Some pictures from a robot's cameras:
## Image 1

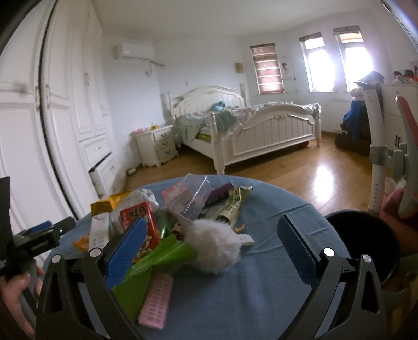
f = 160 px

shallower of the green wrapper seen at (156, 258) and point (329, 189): green wrapper seen at (156, 258)
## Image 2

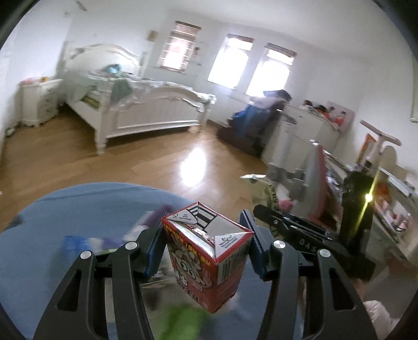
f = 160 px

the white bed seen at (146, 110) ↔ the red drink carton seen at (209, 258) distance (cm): 174.3
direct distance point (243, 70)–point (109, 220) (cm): 378.8
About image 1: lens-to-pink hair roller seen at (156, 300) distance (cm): 12.6
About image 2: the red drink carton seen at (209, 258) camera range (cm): 7.5
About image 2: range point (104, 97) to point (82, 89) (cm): 82.3
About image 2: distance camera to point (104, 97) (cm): 99.8
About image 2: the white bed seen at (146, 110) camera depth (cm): 153.2
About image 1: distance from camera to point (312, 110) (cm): 197.8
